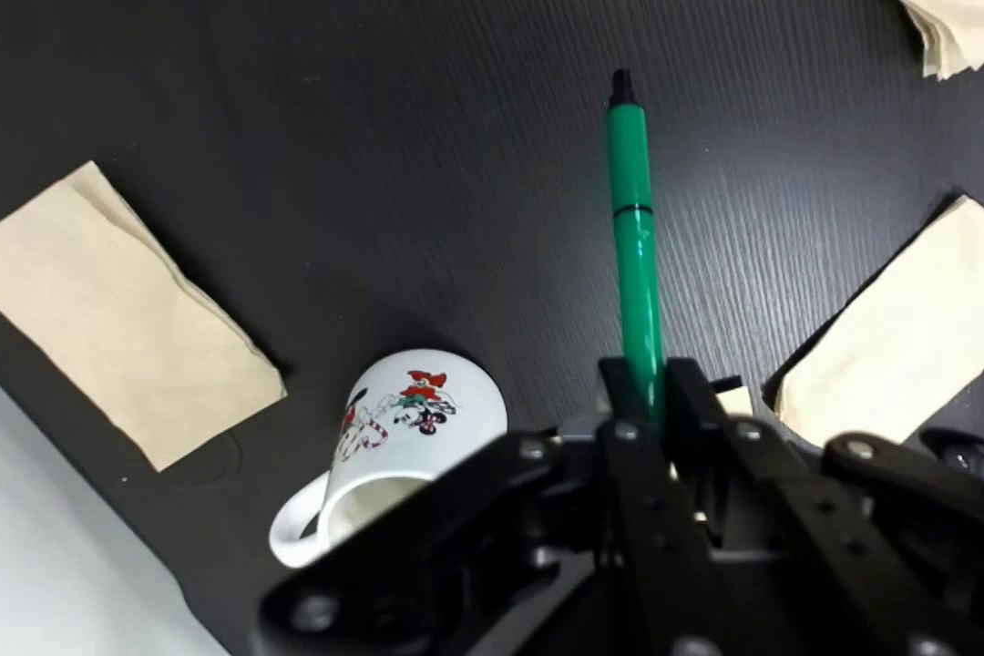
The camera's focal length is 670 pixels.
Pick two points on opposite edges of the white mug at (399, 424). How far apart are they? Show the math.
Actual size ≈ 14.2 cm
Edges: (287, 500), (481, 369)
Apparent size = √((481 - 287)² + (500 - 369)²) = 234 px
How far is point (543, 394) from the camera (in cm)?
43.4
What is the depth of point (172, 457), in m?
0.420
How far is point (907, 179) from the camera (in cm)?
36.9
